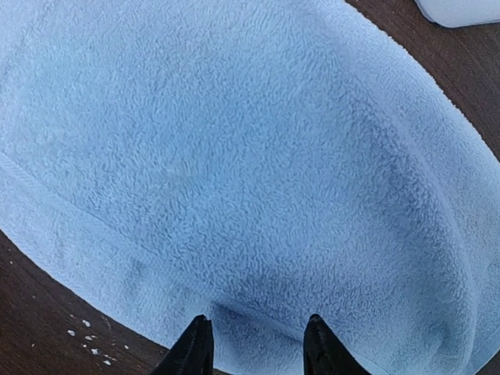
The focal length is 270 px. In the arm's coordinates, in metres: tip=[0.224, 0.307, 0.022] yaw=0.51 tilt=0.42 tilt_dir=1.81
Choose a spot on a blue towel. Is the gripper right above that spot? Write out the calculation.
Blue towel: at (251, 164)
Where the gripper would land: (255, 315)
Offset right in the image ≈ 0.000 m
Offset up in the image ≈ 0.063 m
Image right, in the arm's axes = (cos(yaw), sin(yaw)) = (cos(0.51), sin(0.51)) = (0.873, 0.488)
Image up, in the arm's axes = (-sin(yaw), cos(yaw)) = (-0.488, 0.873)
Move = offset right * image right + offset up * image up = 0.000 * (0.873, 0.488) + 0.063 * (-0.488, 0.873) = (-0.031, 0.055) m
New position = tip + move = (0.224, 0.307) + (-0.031, 0.055) = (0.193, 0.362) m
Length of the move = sqrt((-0.031)^2 + 0.055^2) = 0.063 m
Lined up (within 0.02 m)? 0.063 >= 0.02, so no
